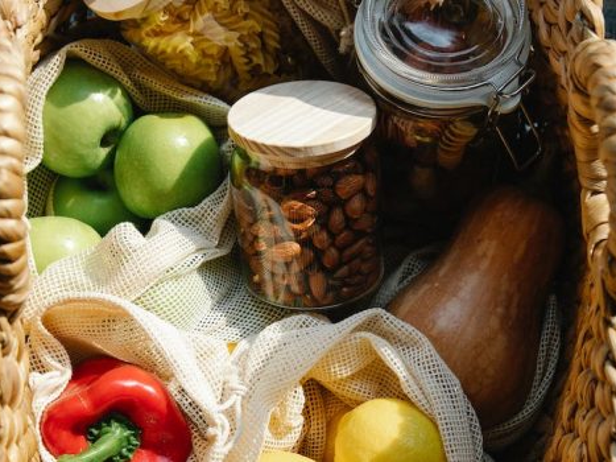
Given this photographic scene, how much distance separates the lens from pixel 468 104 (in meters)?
0.76

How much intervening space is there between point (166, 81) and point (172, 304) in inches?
8.2

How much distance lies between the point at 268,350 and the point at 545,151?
12.0 inches

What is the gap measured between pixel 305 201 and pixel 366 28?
15cm

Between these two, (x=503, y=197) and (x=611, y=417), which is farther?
(x=503, y=197)

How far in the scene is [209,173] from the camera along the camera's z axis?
851 mm

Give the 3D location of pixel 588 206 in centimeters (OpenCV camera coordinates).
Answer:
(20, -2, 68)

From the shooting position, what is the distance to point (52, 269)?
0.78 meters

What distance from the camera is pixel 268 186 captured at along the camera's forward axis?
775 millimetres

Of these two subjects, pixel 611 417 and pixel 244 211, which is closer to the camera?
pixel 611 417

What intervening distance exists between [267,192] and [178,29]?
170 millimetres

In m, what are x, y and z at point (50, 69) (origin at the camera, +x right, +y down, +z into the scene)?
(-0.22, -0.14, 0.81)

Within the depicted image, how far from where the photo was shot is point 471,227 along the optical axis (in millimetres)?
837

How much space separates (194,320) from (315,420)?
0.44ft

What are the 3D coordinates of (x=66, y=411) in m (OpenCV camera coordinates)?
(-0.19, 0.14, 0.73)

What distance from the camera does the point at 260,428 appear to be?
2.42 ft

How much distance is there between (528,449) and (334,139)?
0.31m

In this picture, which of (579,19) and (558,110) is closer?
(579,19)

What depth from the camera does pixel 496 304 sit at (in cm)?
80

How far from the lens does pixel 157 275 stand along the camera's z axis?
0.79 meters

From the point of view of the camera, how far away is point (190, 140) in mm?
839
